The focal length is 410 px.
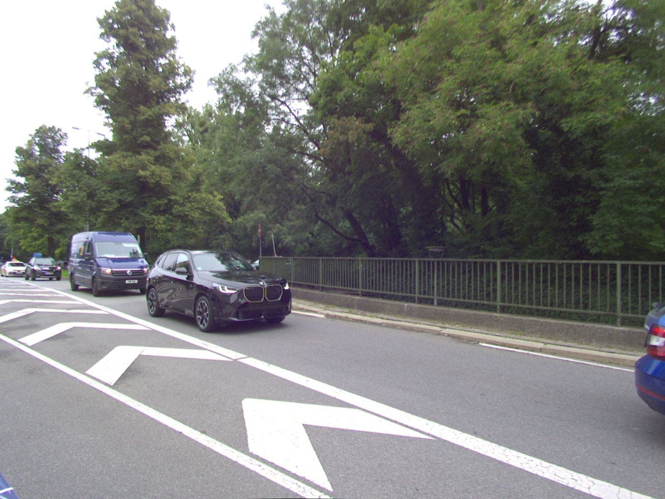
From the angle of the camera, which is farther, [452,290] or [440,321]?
[452,290]

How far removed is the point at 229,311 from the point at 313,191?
11771 millimetres

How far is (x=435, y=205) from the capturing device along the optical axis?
16744mm

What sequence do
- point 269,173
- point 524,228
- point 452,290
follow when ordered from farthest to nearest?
1. point 269,173
2. point 452,290
3. point 524,228

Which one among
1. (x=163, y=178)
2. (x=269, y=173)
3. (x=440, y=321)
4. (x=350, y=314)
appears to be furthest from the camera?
(x=163, y=178)

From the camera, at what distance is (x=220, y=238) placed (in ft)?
200

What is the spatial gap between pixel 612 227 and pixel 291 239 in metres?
46.7

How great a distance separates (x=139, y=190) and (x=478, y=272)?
84.2 feet

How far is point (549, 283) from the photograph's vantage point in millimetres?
13408

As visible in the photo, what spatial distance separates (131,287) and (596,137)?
53.8 feet

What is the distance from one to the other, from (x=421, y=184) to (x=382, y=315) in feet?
26.3

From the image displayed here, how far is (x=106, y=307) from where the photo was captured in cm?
1225

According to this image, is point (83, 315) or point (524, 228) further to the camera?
point (524, 228)

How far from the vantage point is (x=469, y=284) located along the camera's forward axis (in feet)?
50.5

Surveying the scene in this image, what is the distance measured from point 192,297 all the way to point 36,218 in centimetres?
4791

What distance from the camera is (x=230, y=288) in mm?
8121

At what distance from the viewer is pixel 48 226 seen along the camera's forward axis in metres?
43.3

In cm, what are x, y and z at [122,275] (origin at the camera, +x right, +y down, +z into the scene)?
(-802, 98, 1523)

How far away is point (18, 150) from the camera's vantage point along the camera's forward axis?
42.5 m

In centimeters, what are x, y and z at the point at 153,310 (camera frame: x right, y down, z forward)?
(-455, 151, 1023)

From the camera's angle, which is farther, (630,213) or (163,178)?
(163,178)

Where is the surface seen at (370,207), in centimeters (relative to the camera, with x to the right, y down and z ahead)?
(169, -182, 1882)

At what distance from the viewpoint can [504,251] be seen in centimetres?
1418
